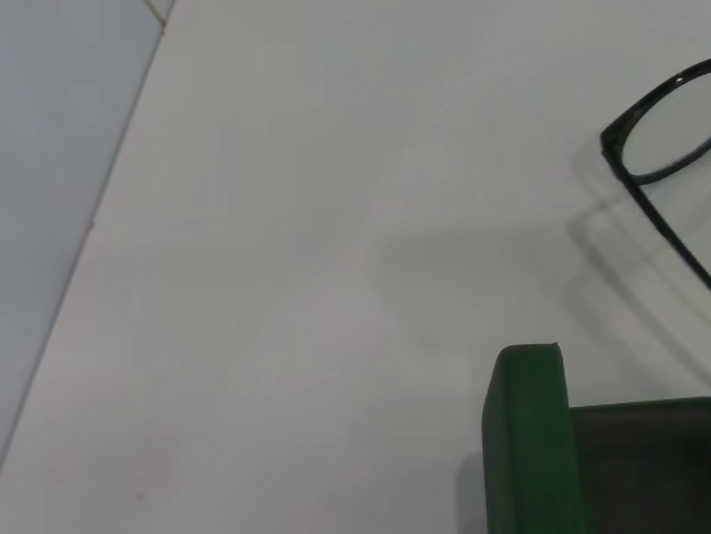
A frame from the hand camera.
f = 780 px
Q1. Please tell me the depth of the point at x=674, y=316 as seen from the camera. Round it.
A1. 11 inches.

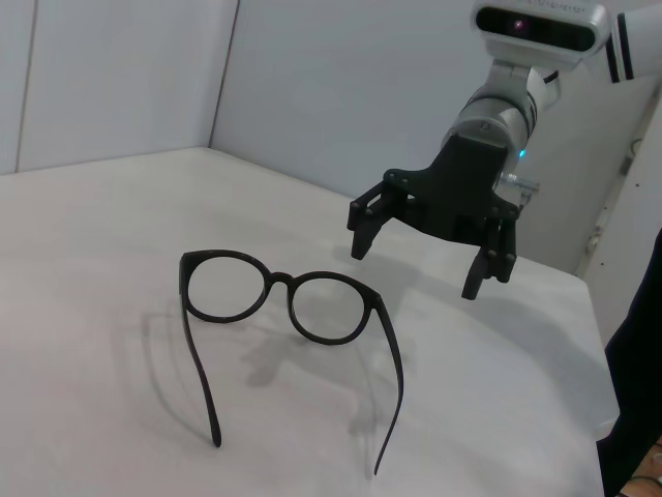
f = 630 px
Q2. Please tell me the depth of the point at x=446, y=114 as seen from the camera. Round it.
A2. 33 inches.

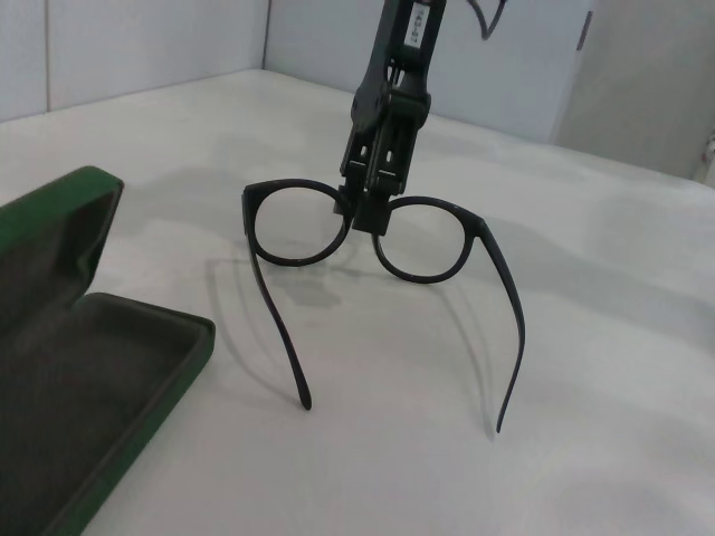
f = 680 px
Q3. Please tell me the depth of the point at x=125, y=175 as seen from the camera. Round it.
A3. 19 inches.

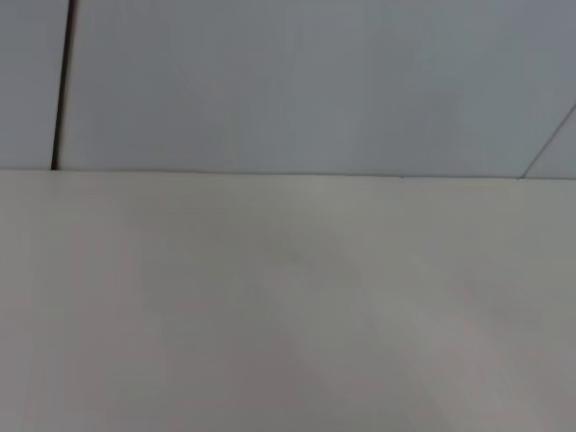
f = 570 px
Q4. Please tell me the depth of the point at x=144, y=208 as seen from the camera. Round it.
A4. 12 inches.

